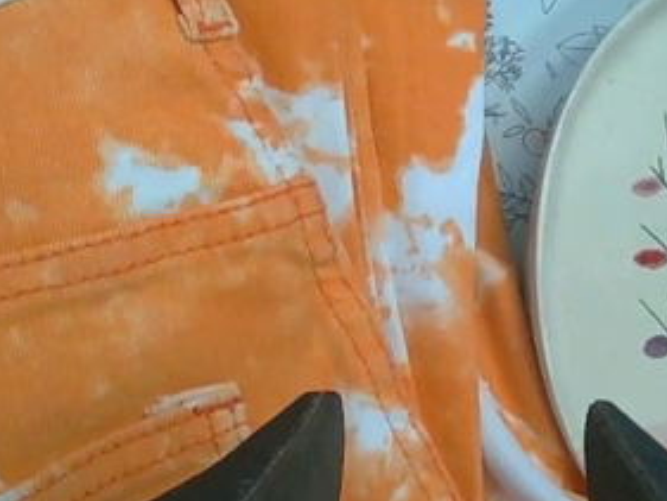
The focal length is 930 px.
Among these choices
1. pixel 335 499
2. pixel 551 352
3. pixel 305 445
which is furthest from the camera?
pixel 551 352

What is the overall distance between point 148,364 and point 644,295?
14.8 centimetres

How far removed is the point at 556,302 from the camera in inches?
10.29

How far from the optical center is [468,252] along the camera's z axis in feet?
0.825

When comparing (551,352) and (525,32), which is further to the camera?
(525,32)

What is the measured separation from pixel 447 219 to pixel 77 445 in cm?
10.8

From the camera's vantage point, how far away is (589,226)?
0.880 feet

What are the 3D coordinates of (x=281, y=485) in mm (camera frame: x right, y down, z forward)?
(-6, 27, 106)

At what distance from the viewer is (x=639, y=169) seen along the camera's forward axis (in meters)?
0.276

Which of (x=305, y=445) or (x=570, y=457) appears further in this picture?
(x=570, y=457)

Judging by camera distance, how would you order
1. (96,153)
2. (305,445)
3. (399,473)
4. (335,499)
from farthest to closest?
(399,473) → (96,153) → (335,499) → (305,445)

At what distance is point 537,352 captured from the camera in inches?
10.11

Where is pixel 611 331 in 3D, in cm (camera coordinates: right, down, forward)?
(8.2, 2.4, 26.8)

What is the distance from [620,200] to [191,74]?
0.133 m

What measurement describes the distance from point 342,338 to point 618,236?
3.77 inches

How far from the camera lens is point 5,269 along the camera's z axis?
20.4 centimetres

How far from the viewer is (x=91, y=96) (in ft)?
0.685

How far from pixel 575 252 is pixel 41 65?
0.148 m

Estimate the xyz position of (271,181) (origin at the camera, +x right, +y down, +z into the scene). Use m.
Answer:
(-0.013, -0.015, 0.219)

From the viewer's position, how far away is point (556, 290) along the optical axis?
262 mm

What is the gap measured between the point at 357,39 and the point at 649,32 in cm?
9.8

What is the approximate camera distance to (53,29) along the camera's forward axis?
8.17 inches

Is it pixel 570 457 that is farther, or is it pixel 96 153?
pixel 570 457
